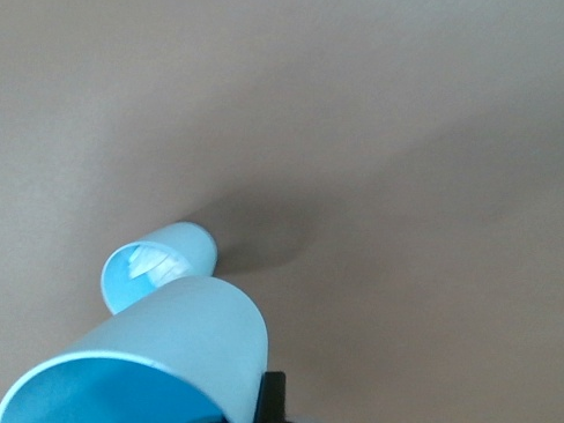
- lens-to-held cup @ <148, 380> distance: 0.180 meters.
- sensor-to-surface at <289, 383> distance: 0.426 meters.
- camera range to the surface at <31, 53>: 0.368 meters.
